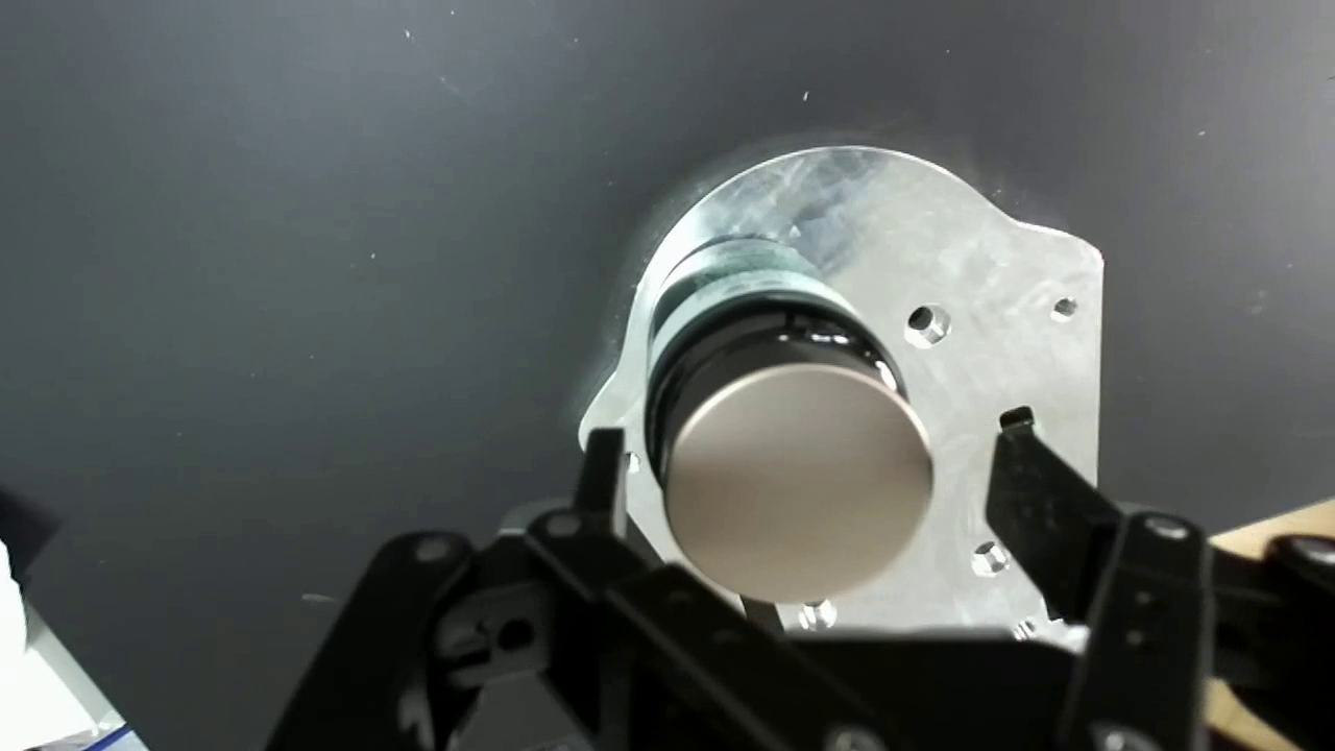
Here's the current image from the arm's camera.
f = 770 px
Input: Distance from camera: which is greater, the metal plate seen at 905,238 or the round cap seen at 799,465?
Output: The metal plate.
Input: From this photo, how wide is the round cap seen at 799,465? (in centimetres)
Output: 5.2 centimetres.
